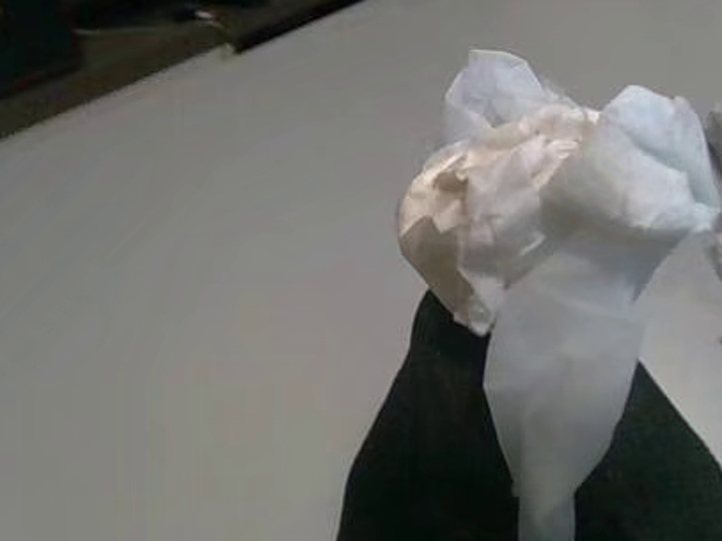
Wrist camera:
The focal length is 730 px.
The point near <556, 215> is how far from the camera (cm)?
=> 6.5
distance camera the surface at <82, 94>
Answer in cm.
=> 98.9
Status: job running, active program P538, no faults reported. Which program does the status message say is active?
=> Program P538
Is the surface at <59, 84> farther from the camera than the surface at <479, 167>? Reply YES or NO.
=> YES
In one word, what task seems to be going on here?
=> Grasping
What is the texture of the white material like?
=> It is thin and wrinkled, with many folds and creases.
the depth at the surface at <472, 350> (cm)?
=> 7.1
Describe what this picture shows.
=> Crumpled white, tissue-like material is bunched up in front of a dark shape, over a plain pale surface with a dark area in the top left corner.
